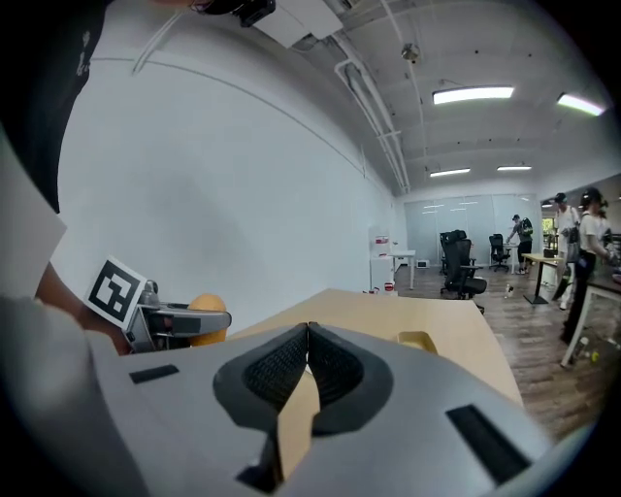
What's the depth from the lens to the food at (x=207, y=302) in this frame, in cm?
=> Around 18.3 cm.
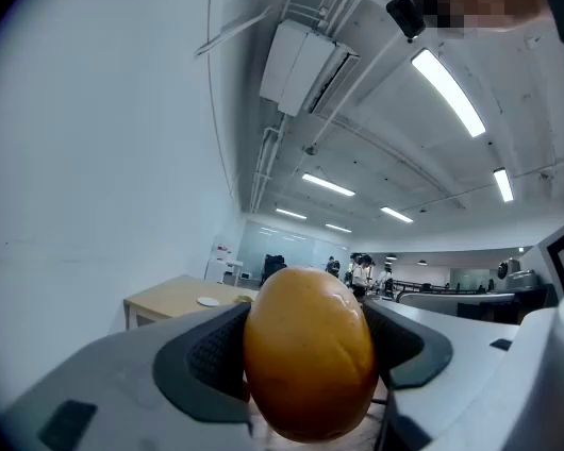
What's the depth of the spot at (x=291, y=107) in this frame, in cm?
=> Around 156.7 cm.
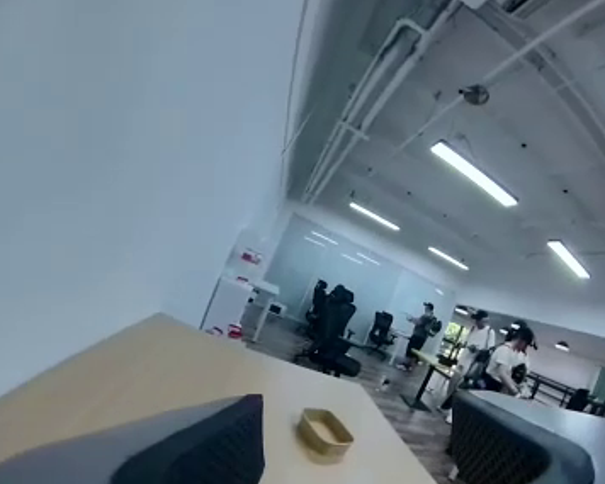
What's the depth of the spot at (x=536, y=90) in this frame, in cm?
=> Around 158.4 cm.
